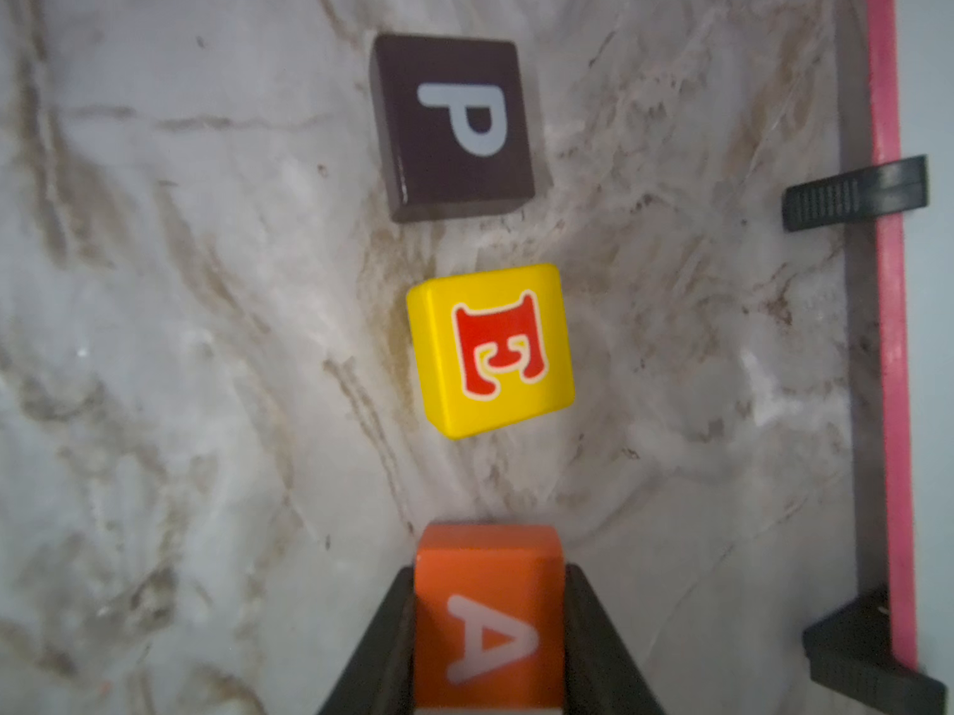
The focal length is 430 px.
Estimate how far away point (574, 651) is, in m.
0.08
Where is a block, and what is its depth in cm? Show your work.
Pixel: (446, 84)
Edge pixels: (379, 131), (525, 113)
Apparent span = sqrt((525 - 379)**2 + (131 - 113)**2) = 147 px
True span ~ 3.1 cm
Depth = focal length * true span / apparent span = 430 * 3.1 / 147 = 9.1 cm
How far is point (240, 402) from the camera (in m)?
0.09
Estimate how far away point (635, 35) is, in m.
0.12
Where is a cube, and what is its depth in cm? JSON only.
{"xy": [488, 571], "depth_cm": 8.4}
